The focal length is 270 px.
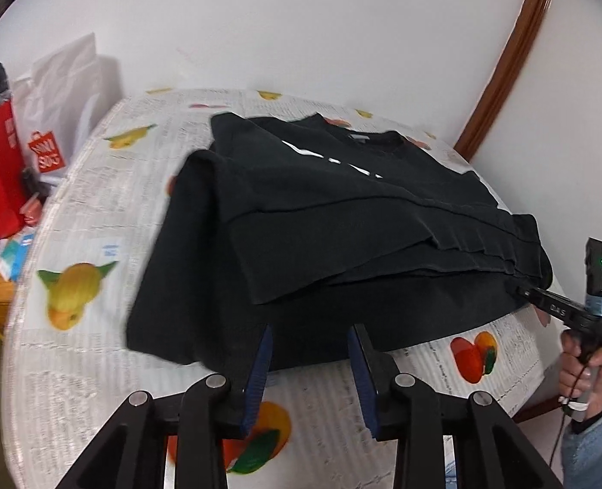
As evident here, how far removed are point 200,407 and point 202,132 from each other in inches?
14.50

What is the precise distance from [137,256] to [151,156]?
15.9cm

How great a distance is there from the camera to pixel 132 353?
0.144 metres

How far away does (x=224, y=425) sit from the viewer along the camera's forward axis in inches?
2.38

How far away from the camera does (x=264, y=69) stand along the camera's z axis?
0.483m

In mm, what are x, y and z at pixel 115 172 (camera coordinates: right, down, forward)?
(-219, -89, 250)

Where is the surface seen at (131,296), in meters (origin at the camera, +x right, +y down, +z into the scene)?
(-0.128, 0.037, 0.168)

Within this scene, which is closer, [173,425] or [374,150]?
[173,425]

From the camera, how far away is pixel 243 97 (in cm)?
46.8

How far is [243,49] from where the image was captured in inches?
17.14

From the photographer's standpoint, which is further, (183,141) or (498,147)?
(498,147)

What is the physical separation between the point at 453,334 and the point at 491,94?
77.8 centimetres

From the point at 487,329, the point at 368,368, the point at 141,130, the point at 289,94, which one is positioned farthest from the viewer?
the point at 289,94

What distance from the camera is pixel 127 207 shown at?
22.4 centimetres

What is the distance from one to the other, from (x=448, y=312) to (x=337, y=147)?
0.285 metres

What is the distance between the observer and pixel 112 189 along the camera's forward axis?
23.3 centimetres

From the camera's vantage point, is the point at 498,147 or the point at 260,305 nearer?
the point at 260,305

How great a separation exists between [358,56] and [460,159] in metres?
0.422

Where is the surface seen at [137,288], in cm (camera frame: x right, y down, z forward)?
(-12.4, 3.1, 17.2)

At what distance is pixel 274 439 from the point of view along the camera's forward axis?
12.7cm

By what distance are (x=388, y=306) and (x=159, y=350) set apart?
173 mm

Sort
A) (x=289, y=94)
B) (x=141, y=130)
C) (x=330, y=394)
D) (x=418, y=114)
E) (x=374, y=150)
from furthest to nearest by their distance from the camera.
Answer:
1. (x=418, y=114)
2. (x=289, y=94)
3. (x=374, y=150)
4. (x=141, y=130)
5. (x=330, y=394)

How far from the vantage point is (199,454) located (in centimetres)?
4.5
